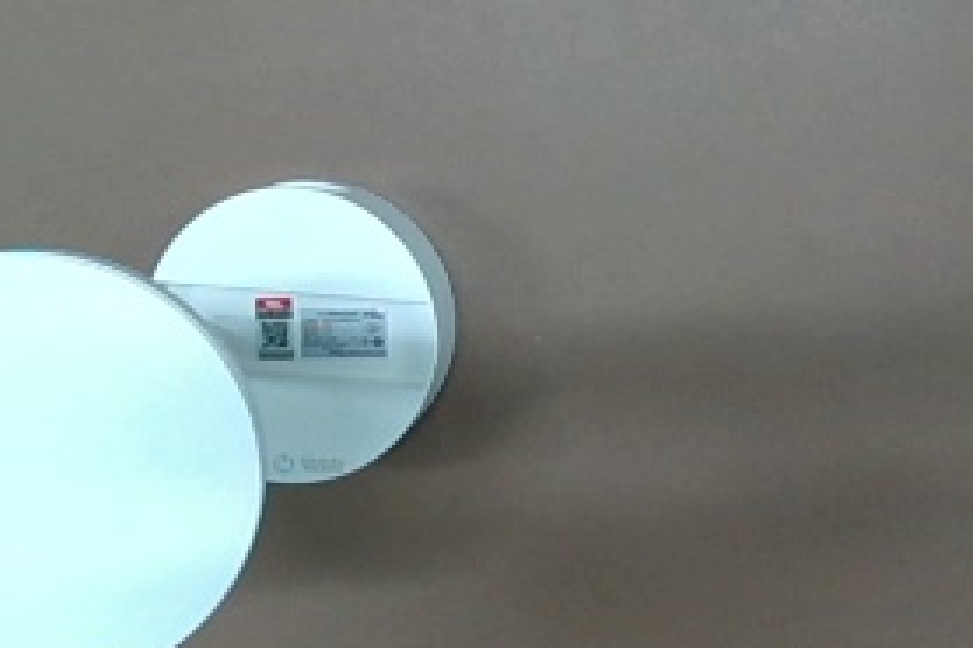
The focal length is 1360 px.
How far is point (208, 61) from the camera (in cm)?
55.3
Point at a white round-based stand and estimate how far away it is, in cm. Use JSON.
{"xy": [323, 288], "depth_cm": 53.0}
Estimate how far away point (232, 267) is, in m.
0.53
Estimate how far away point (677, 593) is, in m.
0.56
